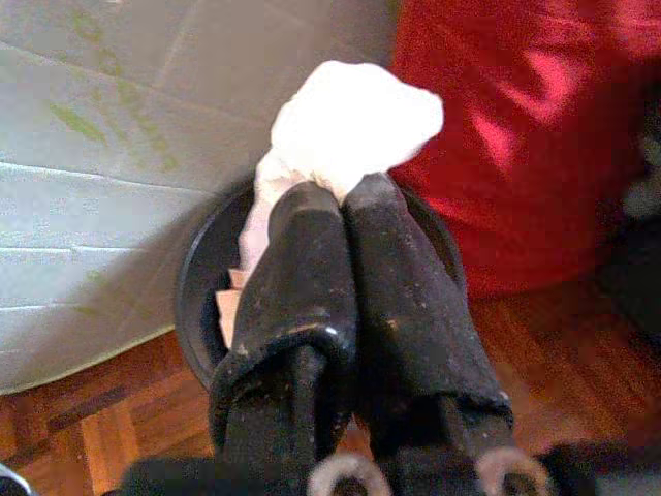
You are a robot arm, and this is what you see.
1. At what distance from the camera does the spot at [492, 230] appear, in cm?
50.7 centimeters
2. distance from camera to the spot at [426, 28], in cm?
31.6 centimeters
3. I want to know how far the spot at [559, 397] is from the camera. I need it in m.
0.580 meters
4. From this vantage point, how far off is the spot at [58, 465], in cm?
58.7 centimeters
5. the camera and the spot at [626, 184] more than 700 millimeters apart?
no
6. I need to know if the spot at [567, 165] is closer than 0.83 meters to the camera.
yes
